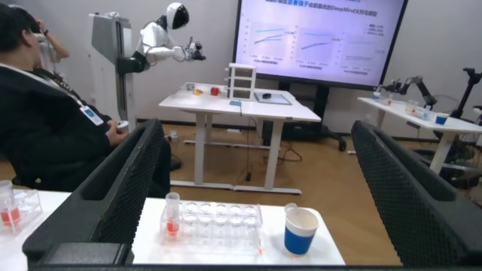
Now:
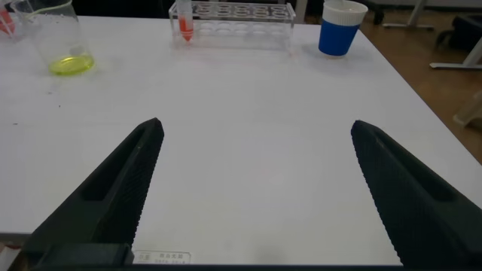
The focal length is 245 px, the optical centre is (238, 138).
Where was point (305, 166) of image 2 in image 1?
out of view
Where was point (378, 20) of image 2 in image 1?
[342, 148]
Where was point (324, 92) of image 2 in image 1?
out of view
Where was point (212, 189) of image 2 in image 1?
out of view
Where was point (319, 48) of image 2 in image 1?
[285, 245]
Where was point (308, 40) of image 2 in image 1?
[275, 230]
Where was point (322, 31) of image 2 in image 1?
[286, 234]
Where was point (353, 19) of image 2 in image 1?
[308, 233]
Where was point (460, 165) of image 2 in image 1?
out of view
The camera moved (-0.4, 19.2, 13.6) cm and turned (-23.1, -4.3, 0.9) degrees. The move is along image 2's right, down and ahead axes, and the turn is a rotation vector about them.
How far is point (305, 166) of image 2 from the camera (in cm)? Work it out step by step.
Match in image 1: out of view, so can't triangulate
Estimated depth ≈ 29.3 cm
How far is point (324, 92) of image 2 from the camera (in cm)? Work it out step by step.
Match in image 1: out of view, so can't triangulate
Estimated depth ≈ 40.4 cm
